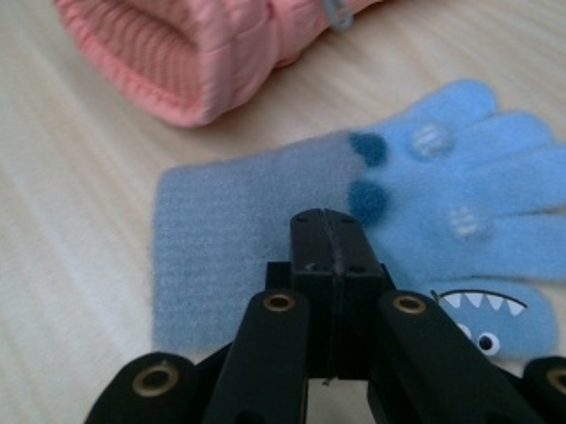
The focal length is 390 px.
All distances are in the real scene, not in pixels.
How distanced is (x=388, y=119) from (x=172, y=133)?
3.04 inches

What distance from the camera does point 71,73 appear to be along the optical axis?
0.502ft

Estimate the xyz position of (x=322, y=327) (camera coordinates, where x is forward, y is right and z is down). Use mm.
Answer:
(75, 8, 22)

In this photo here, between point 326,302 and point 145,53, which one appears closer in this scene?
point 326,302

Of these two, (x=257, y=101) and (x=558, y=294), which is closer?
(x=558, y=294)

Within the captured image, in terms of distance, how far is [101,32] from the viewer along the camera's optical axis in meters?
0.135

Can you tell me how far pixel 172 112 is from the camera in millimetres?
121

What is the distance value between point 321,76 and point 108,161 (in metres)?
0.083

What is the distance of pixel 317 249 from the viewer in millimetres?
81

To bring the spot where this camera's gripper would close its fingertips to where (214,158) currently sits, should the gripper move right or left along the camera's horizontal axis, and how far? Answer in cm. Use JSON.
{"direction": "left", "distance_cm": 3.2}

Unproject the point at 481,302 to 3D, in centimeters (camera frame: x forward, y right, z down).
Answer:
(10.3, 5.4, 2.4)

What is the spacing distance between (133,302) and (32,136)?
7.8 cm

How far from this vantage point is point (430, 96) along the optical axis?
139 millimetres

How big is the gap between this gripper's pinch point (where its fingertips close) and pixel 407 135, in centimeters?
5.1

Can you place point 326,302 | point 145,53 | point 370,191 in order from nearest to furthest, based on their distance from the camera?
point 326,302 < point 370,191 < point 145,53

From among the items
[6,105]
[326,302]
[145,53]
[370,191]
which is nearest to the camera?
[326,302]

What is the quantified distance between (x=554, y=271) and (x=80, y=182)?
6.07 inches

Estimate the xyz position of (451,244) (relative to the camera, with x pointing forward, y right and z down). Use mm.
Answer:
(116, 51, 10)

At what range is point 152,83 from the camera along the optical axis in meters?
0.131

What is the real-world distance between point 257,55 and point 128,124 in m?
0.058

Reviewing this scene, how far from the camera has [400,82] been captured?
14.2cm

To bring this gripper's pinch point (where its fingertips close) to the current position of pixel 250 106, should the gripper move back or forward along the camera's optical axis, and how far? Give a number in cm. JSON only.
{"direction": "forward", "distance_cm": 2.9}

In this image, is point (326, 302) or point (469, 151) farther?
point (469, 151)

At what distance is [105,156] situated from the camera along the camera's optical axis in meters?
0.136

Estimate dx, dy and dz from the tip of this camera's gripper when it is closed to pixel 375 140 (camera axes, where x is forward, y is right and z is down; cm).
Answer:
(2.0, 2.3, -3.1)

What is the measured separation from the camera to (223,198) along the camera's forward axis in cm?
10.6

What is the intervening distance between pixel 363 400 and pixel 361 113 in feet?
0.304
